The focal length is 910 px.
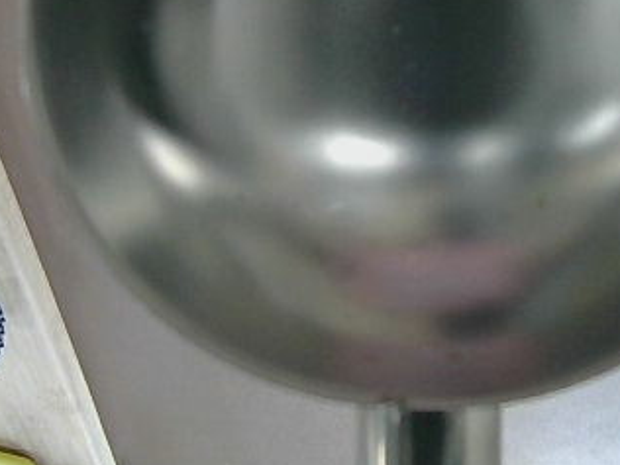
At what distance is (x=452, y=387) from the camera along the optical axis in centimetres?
10.9

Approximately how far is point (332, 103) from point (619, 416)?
13.95 inches

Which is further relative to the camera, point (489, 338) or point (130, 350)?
point (130, 350)

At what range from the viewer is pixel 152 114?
12.7cm

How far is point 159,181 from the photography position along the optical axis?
123mm

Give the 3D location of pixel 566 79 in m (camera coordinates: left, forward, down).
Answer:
(-0.035, 0.121, -0.021)

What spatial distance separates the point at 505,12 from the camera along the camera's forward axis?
120mm

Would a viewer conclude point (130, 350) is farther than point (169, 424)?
No

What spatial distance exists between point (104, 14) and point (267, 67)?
0.116ft

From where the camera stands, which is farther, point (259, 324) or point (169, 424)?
point (169, 424)

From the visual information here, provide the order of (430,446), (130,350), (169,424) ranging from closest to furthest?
(430,446), (130,350), (169,424)

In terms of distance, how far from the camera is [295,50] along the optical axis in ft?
0.388

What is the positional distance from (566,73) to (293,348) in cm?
5.2

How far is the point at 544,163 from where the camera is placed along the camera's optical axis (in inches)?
4.57

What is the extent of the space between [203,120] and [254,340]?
3.0 cm

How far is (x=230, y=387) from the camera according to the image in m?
0.452

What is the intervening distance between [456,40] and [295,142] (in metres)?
0.025

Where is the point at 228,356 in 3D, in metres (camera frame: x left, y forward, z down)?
(0.011, 0.119, 0.016)

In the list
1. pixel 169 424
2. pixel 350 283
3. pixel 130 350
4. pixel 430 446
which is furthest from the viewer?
pixel 169 424

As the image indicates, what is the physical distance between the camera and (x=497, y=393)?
11.3 cm

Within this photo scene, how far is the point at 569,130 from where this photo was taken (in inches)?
4.67

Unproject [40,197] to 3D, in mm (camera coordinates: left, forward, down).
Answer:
(112, 381, -15)

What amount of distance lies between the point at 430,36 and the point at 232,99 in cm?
2.7
